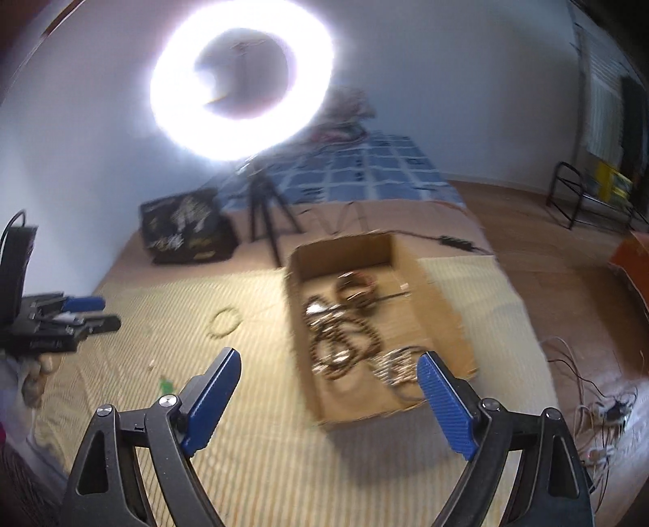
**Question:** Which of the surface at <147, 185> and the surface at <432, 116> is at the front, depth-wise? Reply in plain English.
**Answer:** In the depth comparison of the surface at <147, 185> and the surface at <432, 116>, the closer one is the surface at <147, 185>.

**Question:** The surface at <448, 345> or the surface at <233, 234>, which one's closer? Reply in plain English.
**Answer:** When the surface at <233, 234> and the surface at <448, 345> are compared by distance to the camera, the closer is the surface at <448, 345>.

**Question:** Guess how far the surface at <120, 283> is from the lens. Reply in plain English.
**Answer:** From the lens, the surface at <120, 283> is about 46.6 cm away.

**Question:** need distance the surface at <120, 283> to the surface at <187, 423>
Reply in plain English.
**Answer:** As the crow flies, the surface at <120, 283> to the surface at <187, 423> is 62.1 cm.

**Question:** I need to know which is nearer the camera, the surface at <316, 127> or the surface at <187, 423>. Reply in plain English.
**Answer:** In the comparison between the surface at <316, 127> and the surface at <187, 423>, the closer to the camera is the surface at <187, 423>.

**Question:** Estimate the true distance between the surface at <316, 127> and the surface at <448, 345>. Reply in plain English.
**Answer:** distance from the surface at <316, 127> to the surface at <448, 345> is roughly 107.7 cm

